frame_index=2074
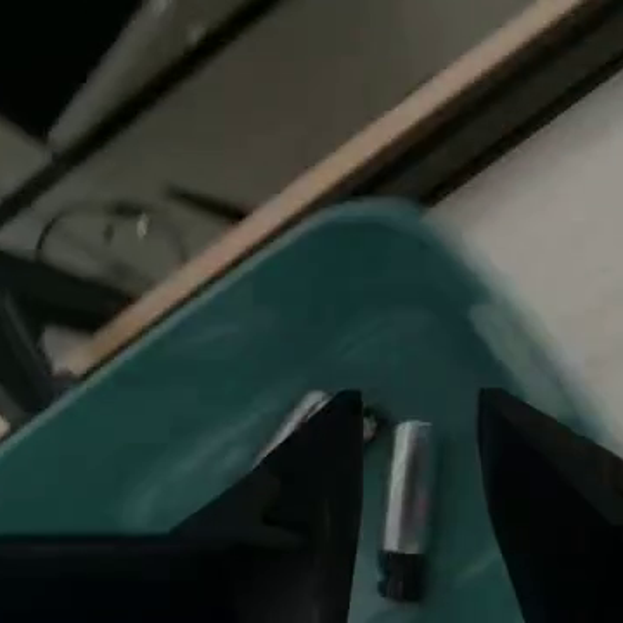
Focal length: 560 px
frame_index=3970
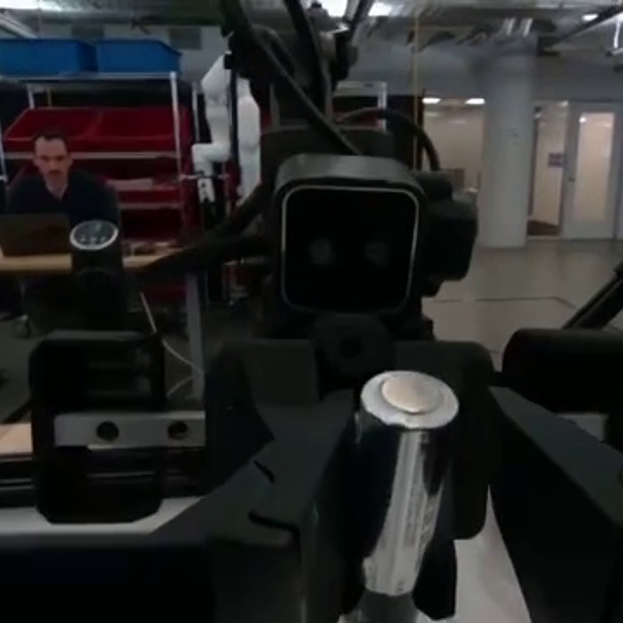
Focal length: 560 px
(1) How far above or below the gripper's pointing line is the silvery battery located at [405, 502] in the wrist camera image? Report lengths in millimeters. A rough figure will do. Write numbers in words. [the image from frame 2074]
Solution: Forty-six millimetres down
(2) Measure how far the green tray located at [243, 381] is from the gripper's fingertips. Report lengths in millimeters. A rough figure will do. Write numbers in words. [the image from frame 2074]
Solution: Eighty-one millimetres
